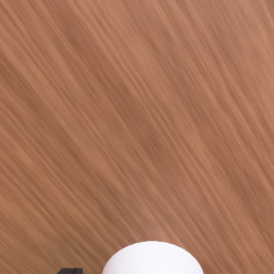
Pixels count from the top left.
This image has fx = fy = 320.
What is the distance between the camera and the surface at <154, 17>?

approx. 6.9 in

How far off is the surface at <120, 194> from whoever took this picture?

approx. 8.1 in

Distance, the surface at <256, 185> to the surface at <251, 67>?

approx. 2.9 in

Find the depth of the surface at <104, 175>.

approx. 8.0 in

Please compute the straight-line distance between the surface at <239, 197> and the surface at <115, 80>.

approx. 4.1 in

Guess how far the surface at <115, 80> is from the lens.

approx. 7.3 in

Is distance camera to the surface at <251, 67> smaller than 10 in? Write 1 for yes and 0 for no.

1

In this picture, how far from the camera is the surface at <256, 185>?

approx. 7.8 in

